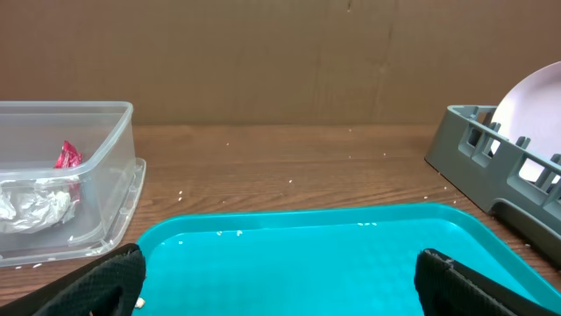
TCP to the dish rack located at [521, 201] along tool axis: 23.3 centimetres
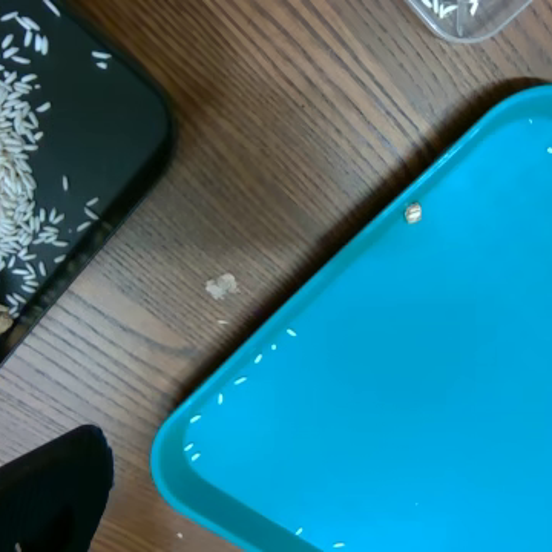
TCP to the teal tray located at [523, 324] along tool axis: 17.0 centimetres
